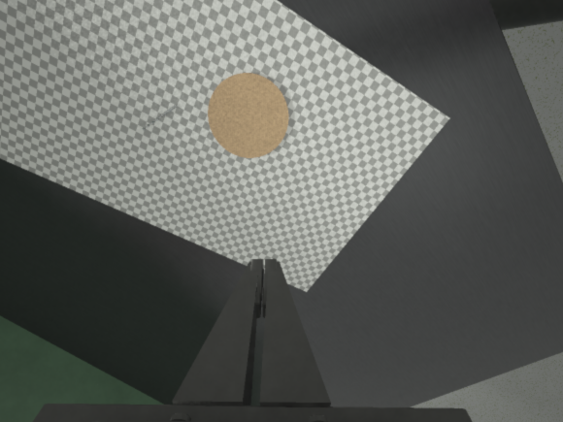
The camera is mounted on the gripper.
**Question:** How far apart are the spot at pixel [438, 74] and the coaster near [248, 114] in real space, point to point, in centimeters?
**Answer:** 22.6

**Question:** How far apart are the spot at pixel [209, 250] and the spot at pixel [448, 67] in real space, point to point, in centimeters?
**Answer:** 40.2

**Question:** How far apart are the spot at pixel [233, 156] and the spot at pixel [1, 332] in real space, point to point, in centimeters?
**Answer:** 57.5

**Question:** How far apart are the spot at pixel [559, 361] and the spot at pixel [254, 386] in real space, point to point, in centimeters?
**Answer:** 242.7

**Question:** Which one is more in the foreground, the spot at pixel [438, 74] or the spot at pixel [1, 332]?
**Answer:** spot at pixel [438, 74]

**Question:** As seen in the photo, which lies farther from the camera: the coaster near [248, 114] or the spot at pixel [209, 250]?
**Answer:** spot at pixel [209, 250]

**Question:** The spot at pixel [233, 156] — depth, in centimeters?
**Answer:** 37.1

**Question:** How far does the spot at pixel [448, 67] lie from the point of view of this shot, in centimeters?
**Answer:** 32.5

